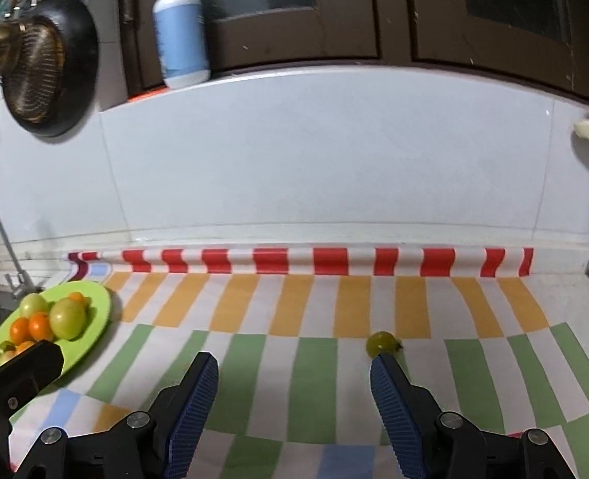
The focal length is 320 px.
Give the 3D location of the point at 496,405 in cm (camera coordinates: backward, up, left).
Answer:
(-20.2, -13.6, -17.4)

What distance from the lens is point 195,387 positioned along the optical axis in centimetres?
8.9

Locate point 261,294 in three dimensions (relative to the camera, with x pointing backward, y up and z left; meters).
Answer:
(-0.375, -0.065, 0.039)

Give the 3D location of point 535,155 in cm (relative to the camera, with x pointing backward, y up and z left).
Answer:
(-30.5, 11.5, -30.2)

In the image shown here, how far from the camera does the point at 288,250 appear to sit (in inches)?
15.28

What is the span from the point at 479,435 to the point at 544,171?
0.399m

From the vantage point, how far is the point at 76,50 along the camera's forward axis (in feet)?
0.928

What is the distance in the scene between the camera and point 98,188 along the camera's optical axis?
1.358ft

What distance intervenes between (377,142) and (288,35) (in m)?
0.186

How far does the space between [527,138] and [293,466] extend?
16.70 inches

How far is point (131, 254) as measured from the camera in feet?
1.398

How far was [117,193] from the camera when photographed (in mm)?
414

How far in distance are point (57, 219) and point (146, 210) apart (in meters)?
0.215

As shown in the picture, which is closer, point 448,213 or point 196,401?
point 196,401

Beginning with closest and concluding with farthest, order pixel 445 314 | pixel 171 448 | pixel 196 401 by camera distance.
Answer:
pixel 171 448
pixel 196 401
pixel 445 314

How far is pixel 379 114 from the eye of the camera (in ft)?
1.064

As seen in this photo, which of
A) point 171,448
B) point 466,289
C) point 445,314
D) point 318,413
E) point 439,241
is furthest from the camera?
point 439,241

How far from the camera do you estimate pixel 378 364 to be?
4.04 inches

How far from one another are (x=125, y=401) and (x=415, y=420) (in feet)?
0.899

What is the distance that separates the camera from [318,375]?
26.1 cm

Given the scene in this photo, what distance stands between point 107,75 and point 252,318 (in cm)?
39.7

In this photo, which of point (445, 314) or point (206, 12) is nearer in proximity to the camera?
point (445, 314)
